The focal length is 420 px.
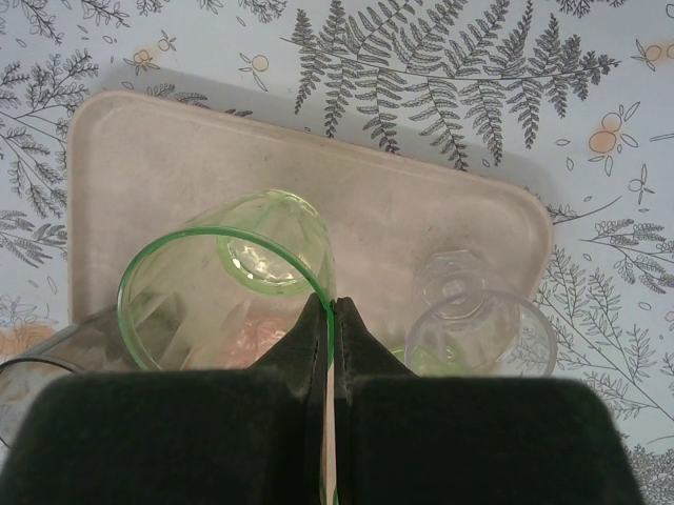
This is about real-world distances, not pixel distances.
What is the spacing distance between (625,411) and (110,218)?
1.133 ft

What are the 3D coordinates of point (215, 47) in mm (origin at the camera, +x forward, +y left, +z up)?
(214, 64, 105)

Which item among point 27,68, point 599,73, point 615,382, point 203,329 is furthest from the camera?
point 615,382

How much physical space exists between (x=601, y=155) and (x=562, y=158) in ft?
0.063

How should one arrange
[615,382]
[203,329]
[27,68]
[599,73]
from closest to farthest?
[203,329] → [599,73] → [27,68] → [615,382]

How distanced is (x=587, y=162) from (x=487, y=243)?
0.213ft

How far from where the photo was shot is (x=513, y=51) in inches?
7.87

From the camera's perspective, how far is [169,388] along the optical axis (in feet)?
0.113

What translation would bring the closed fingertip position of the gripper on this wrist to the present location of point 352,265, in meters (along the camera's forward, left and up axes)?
(0.095, -0.009, 0.010)

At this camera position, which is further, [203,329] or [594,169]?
[594,169]

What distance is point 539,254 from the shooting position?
22.5 cm

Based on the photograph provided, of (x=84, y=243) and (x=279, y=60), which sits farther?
(x=84, y=243)

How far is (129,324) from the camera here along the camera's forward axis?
0.138m

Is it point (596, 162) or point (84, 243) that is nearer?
point (596, 162)

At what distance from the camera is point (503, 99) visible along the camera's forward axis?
208 mm

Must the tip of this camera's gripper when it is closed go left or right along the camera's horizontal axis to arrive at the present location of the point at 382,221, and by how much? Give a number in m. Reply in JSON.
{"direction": "right", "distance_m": 0.026}

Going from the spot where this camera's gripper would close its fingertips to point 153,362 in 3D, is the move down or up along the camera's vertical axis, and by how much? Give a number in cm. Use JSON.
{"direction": "down", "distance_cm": 2.0}

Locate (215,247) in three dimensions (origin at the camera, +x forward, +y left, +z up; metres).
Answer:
(0.174, 0.052, 0.001)

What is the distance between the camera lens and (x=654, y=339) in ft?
0.800

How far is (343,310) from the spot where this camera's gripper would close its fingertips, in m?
0.027

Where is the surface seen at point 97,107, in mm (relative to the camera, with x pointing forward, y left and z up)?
(224, 132, 78)

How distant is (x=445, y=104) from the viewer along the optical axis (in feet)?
0.694

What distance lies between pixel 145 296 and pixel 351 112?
0.137m

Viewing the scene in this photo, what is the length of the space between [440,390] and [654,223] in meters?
0.248

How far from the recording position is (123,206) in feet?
0.809

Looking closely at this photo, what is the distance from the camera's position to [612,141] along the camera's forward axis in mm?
209

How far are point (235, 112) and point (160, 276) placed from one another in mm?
113
